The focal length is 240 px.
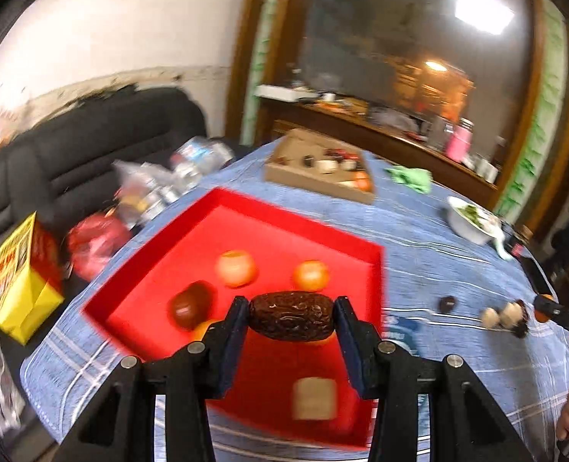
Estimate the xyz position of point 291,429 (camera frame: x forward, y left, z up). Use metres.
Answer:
(0.127, -0.004, -0.146)

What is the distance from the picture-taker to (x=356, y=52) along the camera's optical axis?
89.3 centimetres

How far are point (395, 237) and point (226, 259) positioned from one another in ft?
0.918

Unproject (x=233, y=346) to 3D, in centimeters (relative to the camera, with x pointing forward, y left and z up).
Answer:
(8.2, 2.0, -4.4)

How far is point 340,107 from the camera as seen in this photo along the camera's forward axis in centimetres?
94.8

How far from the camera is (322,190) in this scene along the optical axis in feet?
1.323

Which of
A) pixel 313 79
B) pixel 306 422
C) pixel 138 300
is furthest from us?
pixel 313 79

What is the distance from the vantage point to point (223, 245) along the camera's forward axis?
26.8cm

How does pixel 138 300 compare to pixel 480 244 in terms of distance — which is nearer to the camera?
pixel 138 300

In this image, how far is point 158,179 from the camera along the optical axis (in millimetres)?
714

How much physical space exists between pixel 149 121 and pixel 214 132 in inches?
25.62

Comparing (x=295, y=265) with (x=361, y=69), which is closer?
(x=295, y=265)

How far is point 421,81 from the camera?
2.592 ft

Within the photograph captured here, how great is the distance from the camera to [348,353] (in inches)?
3.20

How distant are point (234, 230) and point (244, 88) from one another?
130.5cm

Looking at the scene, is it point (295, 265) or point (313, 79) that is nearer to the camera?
point (295, 265)

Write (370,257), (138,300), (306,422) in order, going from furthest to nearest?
(370,257), (138,300), (306,422)

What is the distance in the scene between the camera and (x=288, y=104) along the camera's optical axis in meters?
1.020

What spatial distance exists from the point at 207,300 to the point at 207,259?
0.214 ft

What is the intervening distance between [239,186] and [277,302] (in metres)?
0.302

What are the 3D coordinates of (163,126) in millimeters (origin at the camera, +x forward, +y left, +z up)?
(939, 579, 504)

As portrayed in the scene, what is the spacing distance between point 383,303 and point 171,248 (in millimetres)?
231

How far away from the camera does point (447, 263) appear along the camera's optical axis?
0.327m
